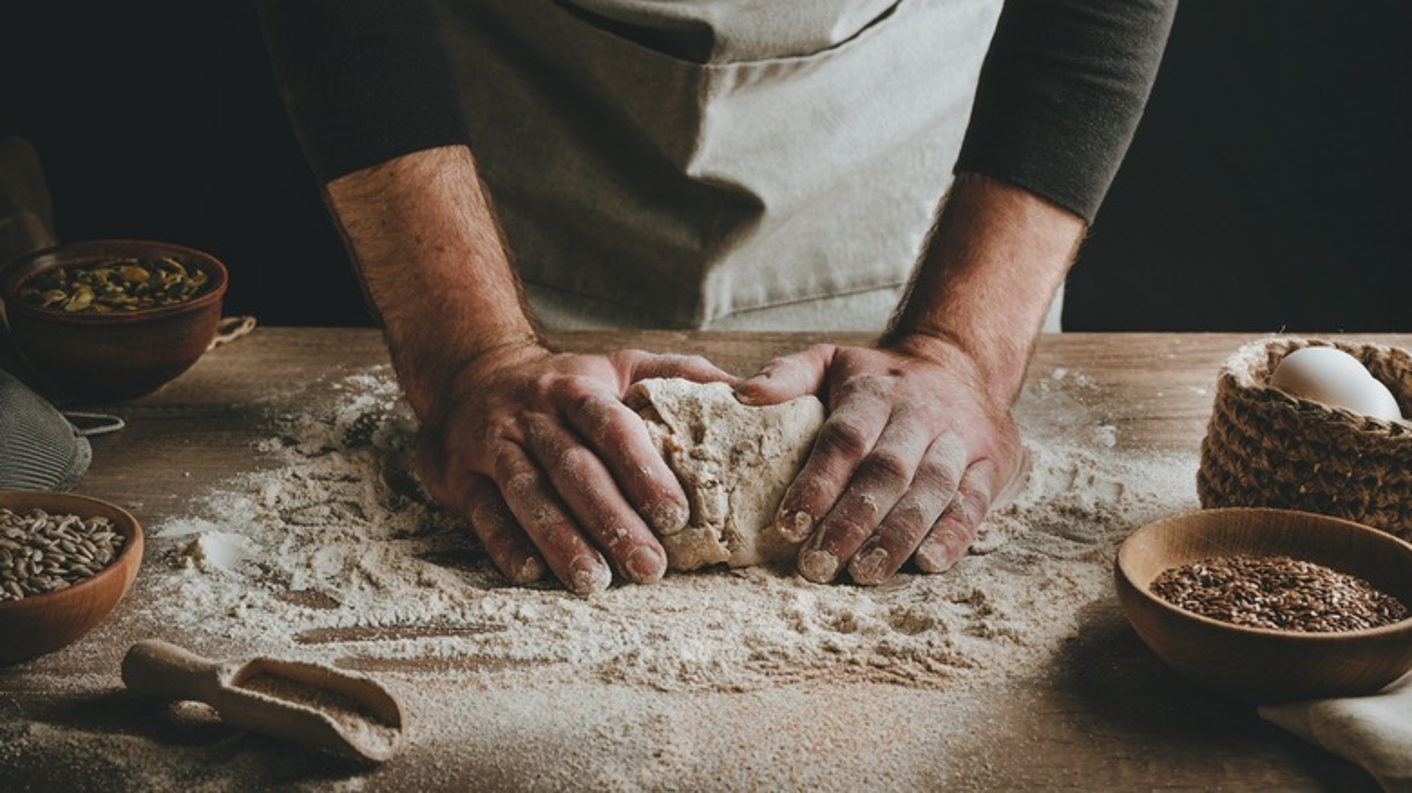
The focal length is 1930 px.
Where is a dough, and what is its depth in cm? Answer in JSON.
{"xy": [726, 468], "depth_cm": 83.6}
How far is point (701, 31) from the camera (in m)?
1.01
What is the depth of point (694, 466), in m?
0.83
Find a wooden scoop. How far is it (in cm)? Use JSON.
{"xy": [276, 697], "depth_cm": 71.5}
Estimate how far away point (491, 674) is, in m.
0.76
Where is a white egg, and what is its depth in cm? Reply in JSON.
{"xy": [1335, 382], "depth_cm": 80.6}
